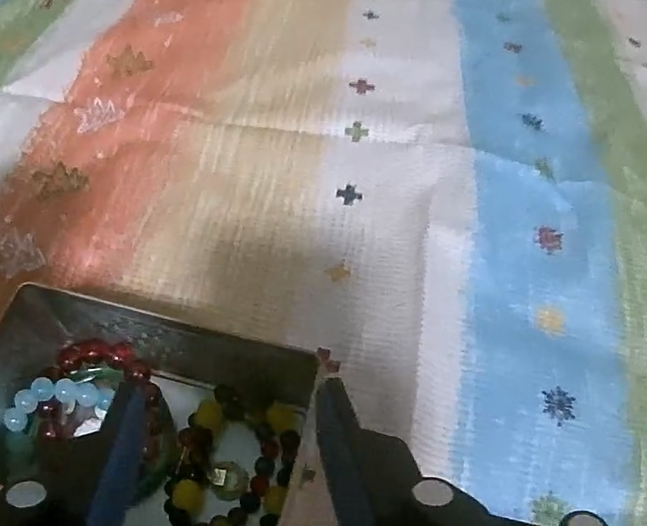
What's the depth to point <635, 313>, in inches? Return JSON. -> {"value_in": 12.1}
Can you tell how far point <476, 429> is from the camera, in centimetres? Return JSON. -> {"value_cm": 25.3}
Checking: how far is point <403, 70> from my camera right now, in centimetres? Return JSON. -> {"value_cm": 41.1}
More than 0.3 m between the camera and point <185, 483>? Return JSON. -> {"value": false}
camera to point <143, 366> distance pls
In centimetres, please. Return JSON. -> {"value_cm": 24.4}
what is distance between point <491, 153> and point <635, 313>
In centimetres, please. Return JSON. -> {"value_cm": 15.2}
